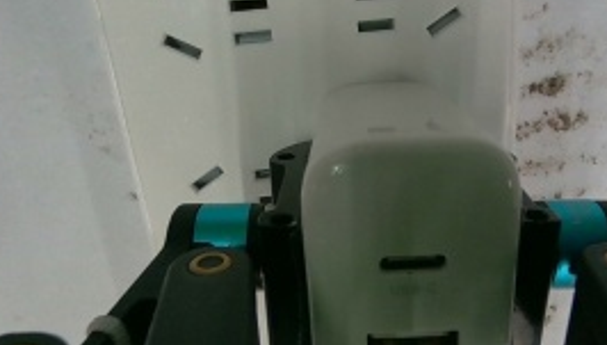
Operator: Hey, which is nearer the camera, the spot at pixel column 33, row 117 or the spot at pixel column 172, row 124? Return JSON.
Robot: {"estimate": "spot at pixel column 172, row 124"}
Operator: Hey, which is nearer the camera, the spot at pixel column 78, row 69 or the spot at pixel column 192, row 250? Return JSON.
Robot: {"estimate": "spot at pixel column 192, row 250"}
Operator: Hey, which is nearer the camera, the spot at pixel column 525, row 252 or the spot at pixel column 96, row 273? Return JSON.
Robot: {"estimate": "spot at pixel column 525, row 252"}
